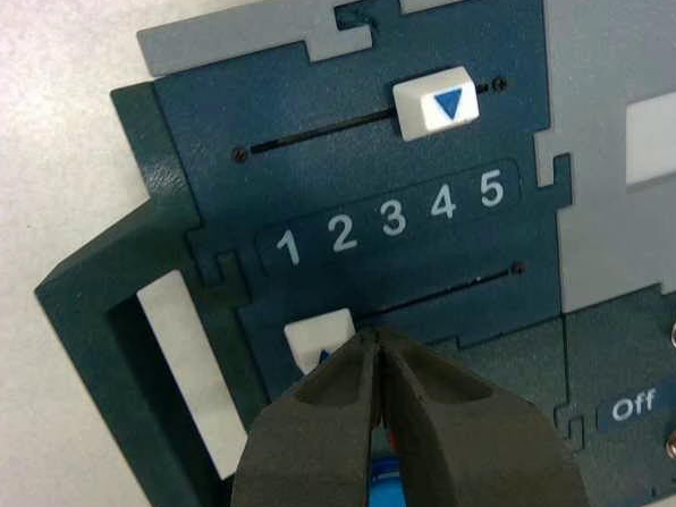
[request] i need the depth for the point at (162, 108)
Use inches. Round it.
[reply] 5
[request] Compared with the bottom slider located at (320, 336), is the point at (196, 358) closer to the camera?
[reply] No
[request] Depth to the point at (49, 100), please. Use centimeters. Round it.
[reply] 19
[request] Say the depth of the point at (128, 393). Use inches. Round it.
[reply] 6
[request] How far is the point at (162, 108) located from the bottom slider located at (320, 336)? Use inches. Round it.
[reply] 3
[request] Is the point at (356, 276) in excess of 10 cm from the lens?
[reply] Yes
